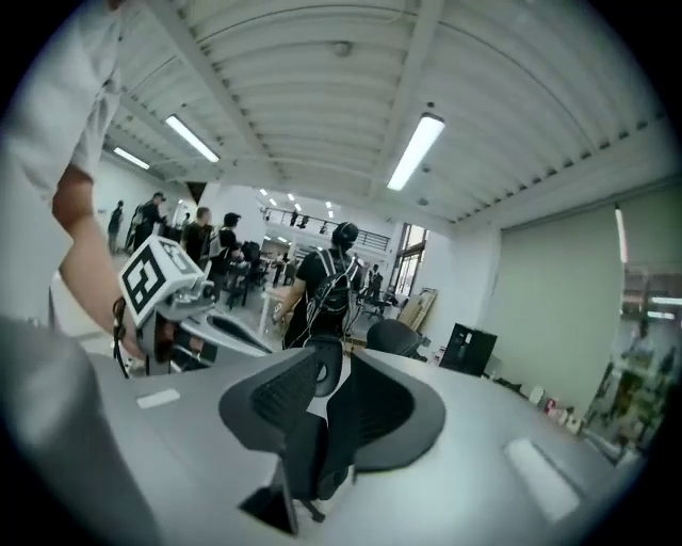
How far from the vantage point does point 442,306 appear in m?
2.791

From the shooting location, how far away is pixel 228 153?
90.33 inches

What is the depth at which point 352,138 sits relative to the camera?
1.696m

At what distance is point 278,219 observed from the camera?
5020 mm

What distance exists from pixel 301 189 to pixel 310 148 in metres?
1.059

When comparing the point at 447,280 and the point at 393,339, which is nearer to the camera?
the point at 393,339

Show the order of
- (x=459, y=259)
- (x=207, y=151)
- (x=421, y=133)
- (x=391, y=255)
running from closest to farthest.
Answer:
1. (x=421, y=133)
2. (x=207, y=151)
3. (x=459, y=259)
4. (x=391, y=255)

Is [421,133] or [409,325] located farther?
[409,325]

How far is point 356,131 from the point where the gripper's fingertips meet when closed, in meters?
2.248

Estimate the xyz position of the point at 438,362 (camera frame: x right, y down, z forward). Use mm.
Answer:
(1387, 1286, 1804)

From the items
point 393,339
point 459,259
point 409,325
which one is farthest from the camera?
point 409,325

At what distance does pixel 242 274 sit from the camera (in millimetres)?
2963

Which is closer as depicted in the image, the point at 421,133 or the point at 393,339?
the point at 393,339

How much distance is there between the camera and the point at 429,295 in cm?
328.5

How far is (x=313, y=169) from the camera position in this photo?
258.9 centimetres

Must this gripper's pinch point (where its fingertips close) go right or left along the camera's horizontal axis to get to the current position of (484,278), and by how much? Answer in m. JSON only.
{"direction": "right", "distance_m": 2.243}

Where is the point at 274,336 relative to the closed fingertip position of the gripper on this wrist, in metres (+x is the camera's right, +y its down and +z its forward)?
(-1.015, 1.055, 2.291)

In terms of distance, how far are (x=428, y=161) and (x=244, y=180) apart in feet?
11.606

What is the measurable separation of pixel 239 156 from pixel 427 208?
3698mm

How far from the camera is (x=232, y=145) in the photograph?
207.4 cm

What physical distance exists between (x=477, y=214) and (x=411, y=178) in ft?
4.823

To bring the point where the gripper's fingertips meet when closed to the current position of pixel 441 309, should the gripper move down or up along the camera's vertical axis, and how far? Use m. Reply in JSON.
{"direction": "down", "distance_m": 0.768}

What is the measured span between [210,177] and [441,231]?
5504 millimetres

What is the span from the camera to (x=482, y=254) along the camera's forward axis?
208.0cm

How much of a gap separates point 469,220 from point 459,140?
1873 mm

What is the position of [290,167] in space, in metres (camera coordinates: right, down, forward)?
(-0.883, -1.892, 2.677)

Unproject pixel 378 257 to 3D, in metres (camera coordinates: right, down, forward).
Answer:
(1.445, -0.377, 5.472)
